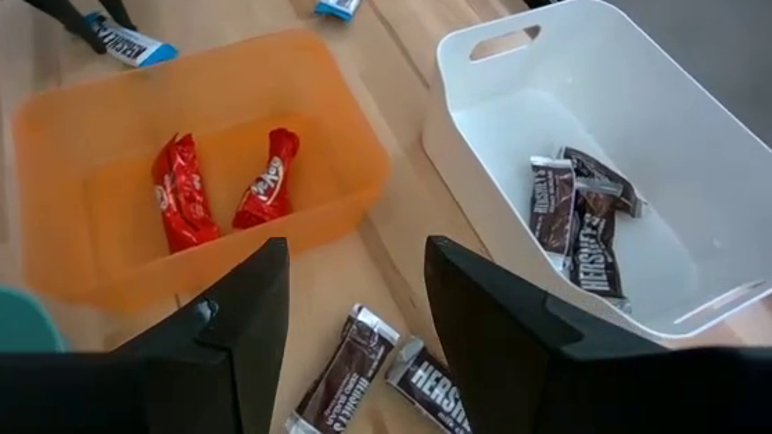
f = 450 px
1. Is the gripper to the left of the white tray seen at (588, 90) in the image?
Yes.
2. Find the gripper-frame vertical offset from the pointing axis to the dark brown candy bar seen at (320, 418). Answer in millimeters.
134 millimetres down.
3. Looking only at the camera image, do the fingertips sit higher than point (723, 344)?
Yes.
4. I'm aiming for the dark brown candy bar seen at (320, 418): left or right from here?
Left.
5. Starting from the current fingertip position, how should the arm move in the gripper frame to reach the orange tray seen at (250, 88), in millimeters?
63 millimetres left, 9 millimetres up, 216 millimetres forward.
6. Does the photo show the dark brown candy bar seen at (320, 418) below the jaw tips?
Yes.
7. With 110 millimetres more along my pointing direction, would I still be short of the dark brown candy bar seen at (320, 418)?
No.
